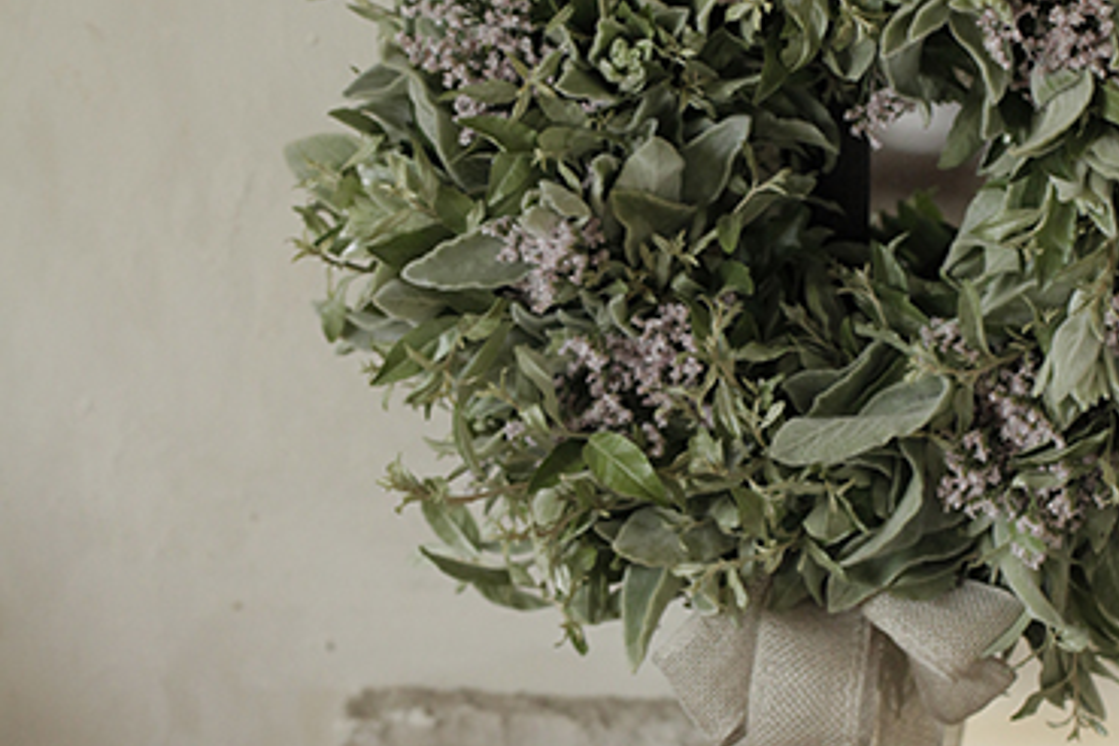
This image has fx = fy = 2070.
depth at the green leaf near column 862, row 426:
60.3 centimeters
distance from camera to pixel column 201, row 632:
80.9 centimeters
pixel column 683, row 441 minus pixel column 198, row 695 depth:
-19.3 centimeters
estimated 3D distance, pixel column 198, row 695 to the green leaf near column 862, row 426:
34.3 centimeters
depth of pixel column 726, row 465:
61.3 centimeters
